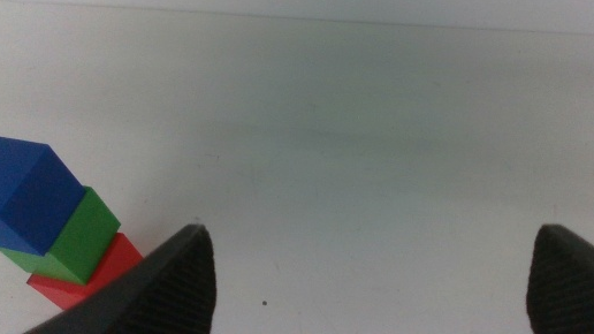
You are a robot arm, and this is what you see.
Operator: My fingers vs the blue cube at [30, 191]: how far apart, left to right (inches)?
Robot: Best guess: 7.5 in left.
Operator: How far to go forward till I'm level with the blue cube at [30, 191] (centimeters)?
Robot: About 17.3 cm, forward only.
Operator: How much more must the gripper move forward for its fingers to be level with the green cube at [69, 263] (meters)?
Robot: 0.183 m in the pointing direction.
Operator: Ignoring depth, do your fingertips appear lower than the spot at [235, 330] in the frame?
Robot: No.
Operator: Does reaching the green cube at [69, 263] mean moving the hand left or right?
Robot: Left.
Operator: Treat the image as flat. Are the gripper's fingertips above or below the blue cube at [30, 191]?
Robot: The gripper's fingertips appear below the blue cube at [30, 191] in the image.
